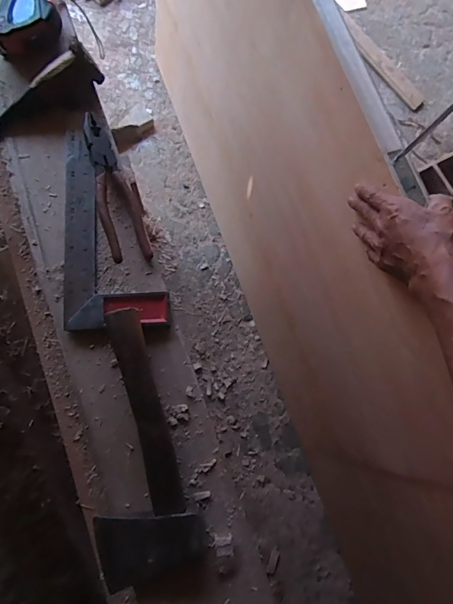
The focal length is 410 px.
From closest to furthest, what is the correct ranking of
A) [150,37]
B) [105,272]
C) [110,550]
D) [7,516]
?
[110,550] → [105,272] → [7,516] → [150,37]

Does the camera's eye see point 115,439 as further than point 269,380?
No

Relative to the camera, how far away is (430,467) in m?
0.585

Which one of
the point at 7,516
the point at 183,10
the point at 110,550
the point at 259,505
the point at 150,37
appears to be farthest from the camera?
the point at 150,37

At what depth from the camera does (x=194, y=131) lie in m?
1.160

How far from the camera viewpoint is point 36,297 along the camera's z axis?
55.9 cm

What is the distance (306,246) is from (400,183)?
0.932 ft

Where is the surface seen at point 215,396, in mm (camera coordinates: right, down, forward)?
(-31, 263, 1144)

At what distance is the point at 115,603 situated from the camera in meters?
0.497

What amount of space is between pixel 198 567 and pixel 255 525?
2.334 ft

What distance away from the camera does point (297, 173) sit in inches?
27.83

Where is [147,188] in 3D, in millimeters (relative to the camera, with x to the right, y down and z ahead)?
(-241, -348, 1252)

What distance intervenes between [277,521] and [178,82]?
123.1 centimetres

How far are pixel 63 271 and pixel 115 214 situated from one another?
0.307ft

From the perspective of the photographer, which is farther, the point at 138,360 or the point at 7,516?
the point at 7,516

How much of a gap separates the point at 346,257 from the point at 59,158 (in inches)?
16.89

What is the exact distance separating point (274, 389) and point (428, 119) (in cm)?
101.1

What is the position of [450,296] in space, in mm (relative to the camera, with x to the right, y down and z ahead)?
(213, -5, 389)

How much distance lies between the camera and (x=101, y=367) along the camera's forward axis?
0.478m

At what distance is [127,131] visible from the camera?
0.751m

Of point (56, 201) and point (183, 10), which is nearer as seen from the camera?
point (56, 201)

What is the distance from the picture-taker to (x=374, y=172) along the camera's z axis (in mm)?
509

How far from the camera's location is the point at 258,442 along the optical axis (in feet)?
3.716
